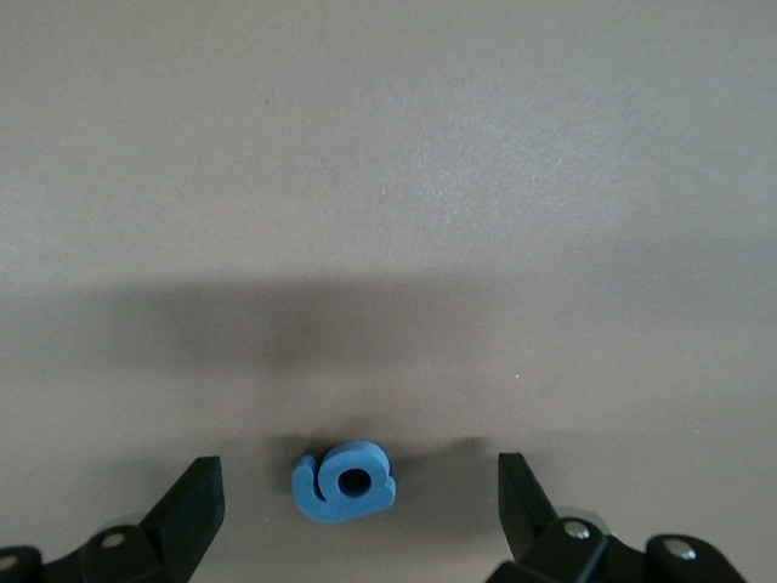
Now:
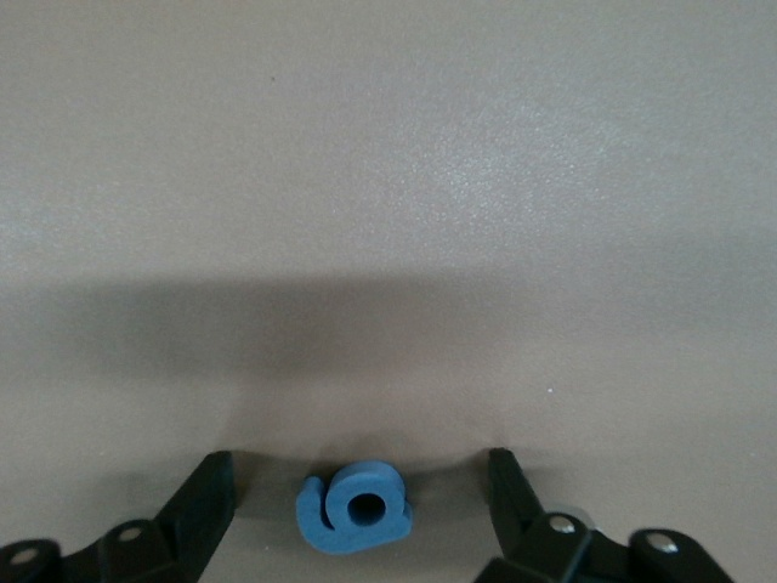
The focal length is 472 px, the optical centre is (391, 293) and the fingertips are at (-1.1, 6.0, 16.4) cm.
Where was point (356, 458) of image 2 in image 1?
[345, 438]
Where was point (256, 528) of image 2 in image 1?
[257, 501]
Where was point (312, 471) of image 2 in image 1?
[306, 450]
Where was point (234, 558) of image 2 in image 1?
[238, 528]
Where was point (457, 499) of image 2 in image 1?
[437, 473]
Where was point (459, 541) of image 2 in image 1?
[438, 511]
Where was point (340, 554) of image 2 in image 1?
[331, 523]
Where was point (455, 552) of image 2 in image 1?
[435, 521]
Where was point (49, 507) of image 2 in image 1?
[70, 485]
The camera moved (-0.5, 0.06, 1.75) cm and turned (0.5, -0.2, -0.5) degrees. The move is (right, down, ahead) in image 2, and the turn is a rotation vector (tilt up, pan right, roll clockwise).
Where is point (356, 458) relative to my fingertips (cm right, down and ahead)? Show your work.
Match in image 1: (345, 438)
Lens distortion: small
With the camera's turn undone = (345, 438) rotated by (-0.5, 0.2, 0.5) degrees = (345, 442)
Disparity in y = 442 - 458 = -16 px
Pixels from centre = 442 - 293 = 149 px
Depth = (focal length * move down - pixels from centre * move ahead) / disparity = (472 * 0.06 - 149 * 1.75) / (-16) = (28.32 - 260.75) / (-16) = -232.43 / (-16) = 14.5 cm
Right of the camera = (x - centre x) * depth / focal length = (356 - 391) * 14.5 / 472 = -1.1 cm
Down from the camera = (y - centre y) * depth / focal length = (458 - 293) * 14.5 / 472 = 5.1 cm
From the fingertips = (right, down, depth) - fingertips = (-1.1, 5.1, 14.5) - (-1.1, 6.0, 16.4) = (0.0, -0.9, -1.9) cm
Is that point where the fingertips would close? maybe
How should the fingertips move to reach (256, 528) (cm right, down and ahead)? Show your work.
Match in image 1: (257, 501)
Lens distortion: small
With the camera's turn undone = (257, 501) rotated by (-0.5, 0.2, 0.5) degrees = (256, 505)
Disparity in y = 505 - 528 = -23 px
Pixels from centre = 505 - 293 = 212 px
Depth = (focal length * move down - pixels from centre * move ahead) / disparity = (472 * 0.06 - 212 * 1.75) / (-23) = (28.32 - 371) / (-23) = -342.68 / (-23) = 14.9 cm
Right of the camera = (x - centre x) * depth / focal length = (256 - 391) * 14.9 / 472 = -4.3 cm
Down from the camera = (y - centre y) * depth / focal length = (528 - 293) * 14.9 / 472 = 7.4 cm
From the fingertips = (right, down, depth) - fingertips = (-4.3, 7.4, 14.9) - (-1.1, 6.0, 16.4) = (-3.2, 1.4, -1.5) cm
Is that point where the fingertips would close? maybe
